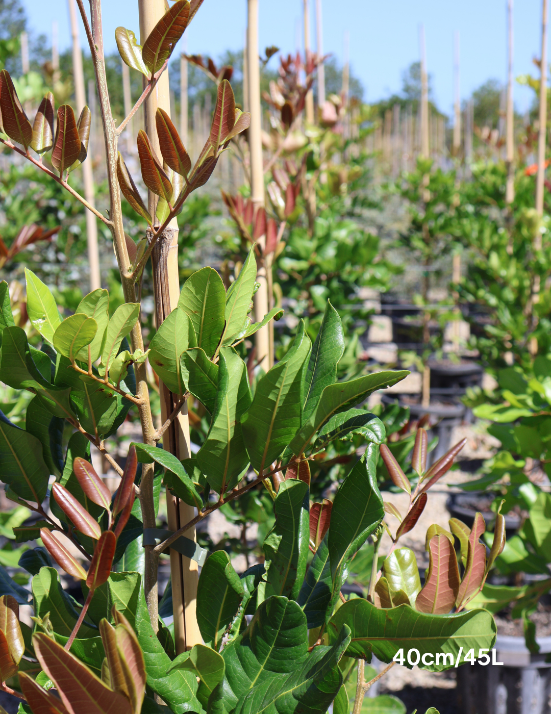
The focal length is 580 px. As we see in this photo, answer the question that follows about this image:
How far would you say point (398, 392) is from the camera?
481cm

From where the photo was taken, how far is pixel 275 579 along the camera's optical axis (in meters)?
0.51

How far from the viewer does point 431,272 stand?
14.5ft

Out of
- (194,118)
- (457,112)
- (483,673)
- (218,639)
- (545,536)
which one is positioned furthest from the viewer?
(194,118)

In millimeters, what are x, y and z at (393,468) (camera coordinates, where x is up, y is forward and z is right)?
(-115, 593, 121)

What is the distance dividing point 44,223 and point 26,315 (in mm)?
3080

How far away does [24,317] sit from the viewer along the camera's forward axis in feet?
3.62

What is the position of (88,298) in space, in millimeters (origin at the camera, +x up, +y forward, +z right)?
(46, 453, -148)

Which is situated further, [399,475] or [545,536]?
[545,536]

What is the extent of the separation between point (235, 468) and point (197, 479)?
5 centimetres

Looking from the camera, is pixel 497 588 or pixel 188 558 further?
pixel 497 588

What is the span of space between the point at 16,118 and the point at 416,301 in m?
3.99

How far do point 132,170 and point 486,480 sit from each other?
361 centimetres

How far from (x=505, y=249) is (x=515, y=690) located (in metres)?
1.85

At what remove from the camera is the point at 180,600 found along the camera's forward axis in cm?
59

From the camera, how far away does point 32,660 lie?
54 centimetres

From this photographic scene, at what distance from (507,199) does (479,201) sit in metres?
1.00

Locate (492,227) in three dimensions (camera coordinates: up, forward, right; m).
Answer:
(0.68, 3.02, 1.14)

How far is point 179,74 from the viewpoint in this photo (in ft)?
87.8

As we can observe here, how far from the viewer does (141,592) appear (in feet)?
1.60

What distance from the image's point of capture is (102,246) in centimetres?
477

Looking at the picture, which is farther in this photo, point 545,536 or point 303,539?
point 545,536

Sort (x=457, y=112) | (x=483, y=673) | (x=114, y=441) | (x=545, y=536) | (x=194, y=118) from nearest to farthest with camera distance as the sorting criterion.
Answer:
1. (x=545, y=536)
2. (x=483, y=673)
3. (x=114, y=441)
4. (x=457, y=112)
5. (x=194, y=118)
